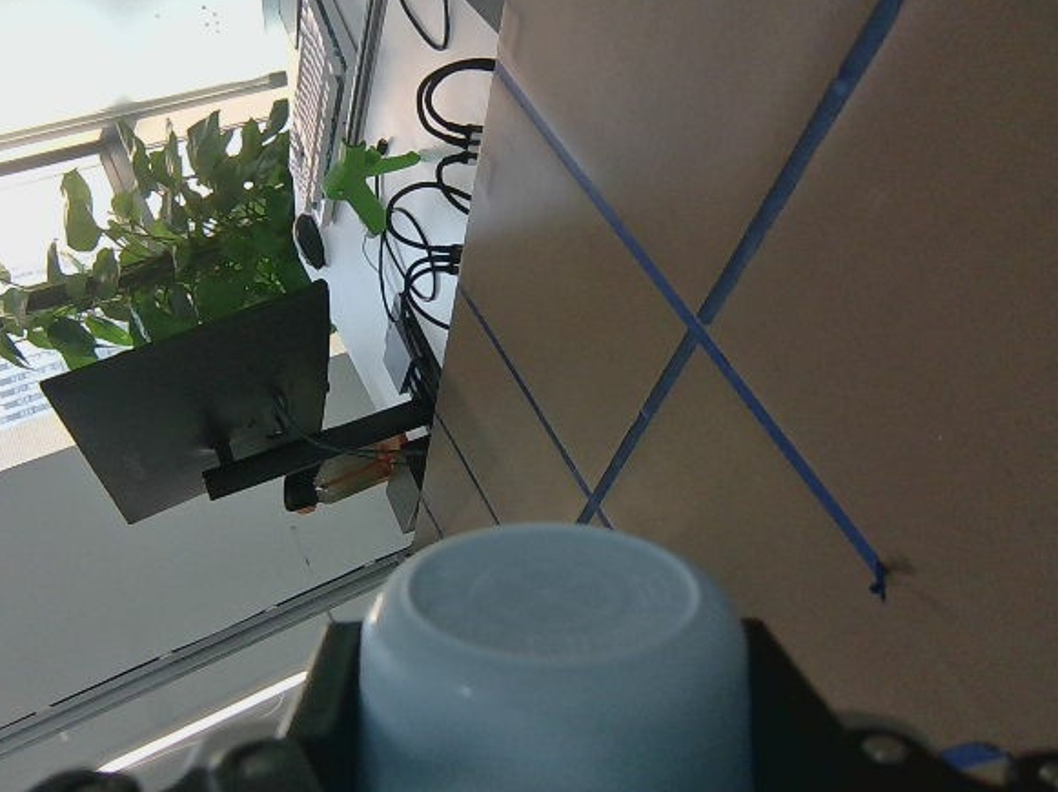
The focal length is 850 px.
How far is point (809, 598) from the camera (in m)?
0.46
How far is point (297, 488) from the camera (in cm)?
136.4
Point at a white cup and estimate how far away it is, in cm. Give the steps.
Position in the image: (541, 656)
Endpoints: (361, 658), (745, 658)
Apparent span = 745 - 361 = 384 px
Real span ≈ 5.6 cm
Depth = focal length · real span / apparent span = 850 · 5.6 / 384 = 12.4 cm
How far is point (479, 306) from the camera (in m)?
0.75
